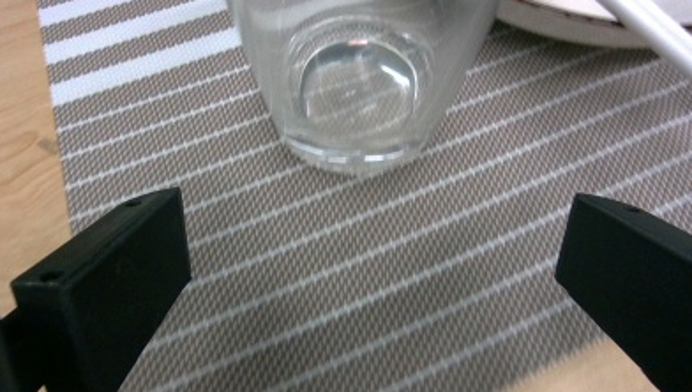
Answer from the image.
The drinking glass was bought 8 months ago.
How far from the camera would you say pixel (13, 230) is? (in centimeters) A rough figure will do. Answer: 13
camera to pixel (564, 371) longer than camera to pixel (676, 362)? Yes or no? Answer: yes
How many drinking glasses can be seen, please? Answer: There is one drinking glass.
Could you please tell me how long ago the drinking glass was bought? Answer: 8 months ago
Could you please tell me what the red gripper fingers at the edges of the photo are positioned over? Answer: The gripper fingers are actually black, not red, and they are over a striped mat.
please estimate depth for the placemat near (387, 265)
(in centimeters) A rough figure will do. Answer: 13
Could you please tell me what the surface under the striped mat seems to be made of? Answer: Light-coloured wood
